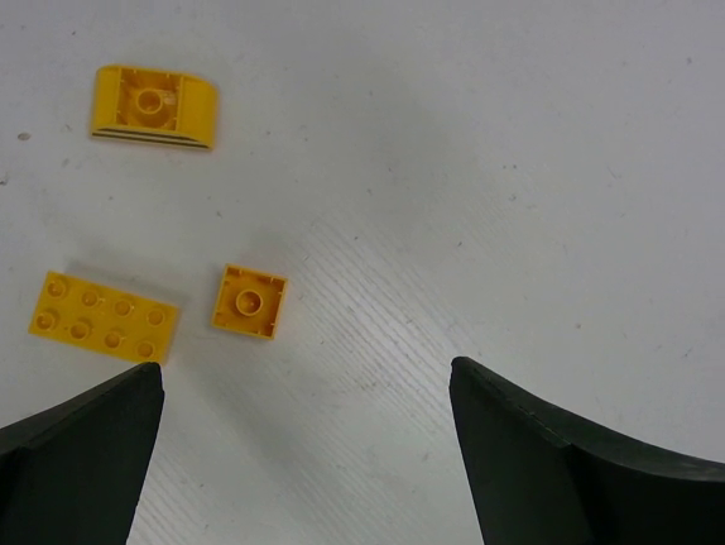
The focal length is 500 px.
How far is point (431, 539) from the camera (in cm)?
27.5
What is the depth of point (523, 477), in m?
0.095
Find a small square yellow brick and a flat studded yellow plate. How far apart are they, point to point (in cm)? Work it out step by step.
Small square yellow brick: at (249, 304), depth ~ 25.2 cm
Flat studded yellow plate: at (104, 320), depth ~ 24.0 cm
Offset across the image ~ 6.9 cm
Depth offset = 25.2 - 24.0 = 1.2 cm
Distance = sqrt(offset across the image**2 + depth offset**2) = sqrt(6.9**2 + 1.2**2) = 7.0 cm
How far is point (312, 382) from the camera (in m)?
0.271
